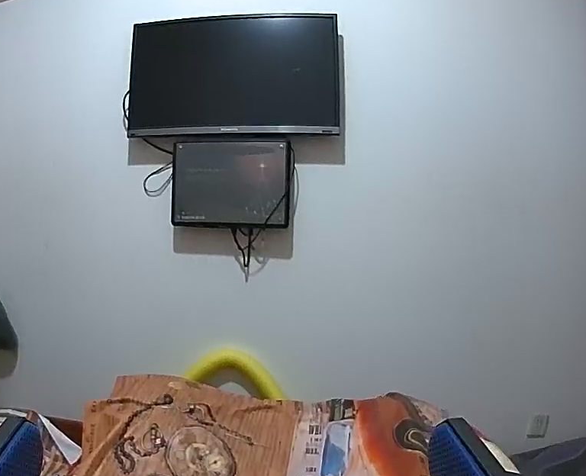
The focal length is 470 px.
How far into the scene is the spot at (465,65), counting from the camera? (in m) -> 1.572 metres
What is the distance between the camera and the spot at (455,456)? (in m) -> 0.106 metres
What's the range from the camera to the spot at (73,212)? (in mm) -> 1637 millimetres
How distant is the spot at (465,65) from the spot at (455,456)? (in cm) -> 172.8 centimetres
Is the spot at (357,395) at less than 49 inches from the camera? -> No
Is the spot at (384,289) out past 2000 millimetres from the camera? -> No
